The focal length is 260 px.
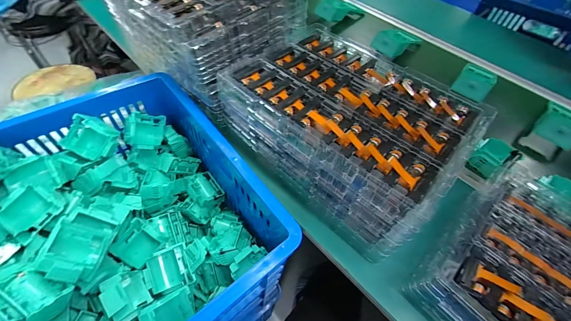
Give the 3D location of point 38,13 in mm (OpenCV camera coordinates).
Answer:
(-1145, -683, 1223)

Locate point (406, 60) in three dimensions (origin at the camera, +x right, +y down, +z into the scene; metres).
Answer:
(0.381, -0.316, 0.829)

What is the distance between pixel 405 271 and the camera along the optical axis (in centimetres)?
41.5

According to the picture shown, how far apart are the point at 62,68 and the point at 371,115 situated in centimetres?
136.8

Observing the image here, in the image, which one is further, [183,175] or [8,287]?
[183,175]

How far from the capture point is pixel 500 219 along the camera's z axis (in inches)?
16.02

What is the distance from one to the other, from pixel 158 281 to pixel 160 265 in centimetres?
2.7

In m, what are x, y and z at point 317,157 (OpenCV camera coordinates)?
(0.046, -0.005, 0.373)

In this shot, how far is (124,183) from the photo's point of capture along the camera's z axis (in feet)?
1.824

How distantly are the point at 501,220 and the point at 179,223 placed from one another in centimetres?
59.3

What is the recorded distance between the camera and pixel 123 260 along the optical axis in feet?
1.591

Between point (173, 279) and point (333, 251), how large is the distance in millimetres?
302

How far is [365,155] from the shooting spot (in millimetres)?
362

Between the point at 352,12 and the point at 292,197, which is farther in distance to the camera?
the point at 352,12

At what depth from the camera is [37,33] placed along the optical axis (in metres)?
1.296

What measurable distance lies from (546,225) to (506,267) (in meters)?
0.133

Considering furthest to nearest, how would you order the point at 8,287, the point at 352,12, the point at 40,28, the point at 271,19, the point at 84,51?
the point at 84,51
the point at 40,28
the point at 352,12
the point at 271,19
the point at 8,287

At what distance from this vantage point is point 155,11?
1.416 feet

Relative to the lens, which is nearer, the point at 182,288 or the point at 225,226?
the point at 182,288

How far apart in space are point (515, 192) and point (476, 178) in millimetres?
98

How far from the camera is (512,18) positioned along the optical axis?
1.127 meters

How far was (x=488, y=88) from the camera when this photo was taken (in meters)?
0.682

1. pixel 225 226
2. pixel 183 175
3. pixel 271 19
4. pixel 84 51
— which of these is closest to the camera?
pixel 271 19
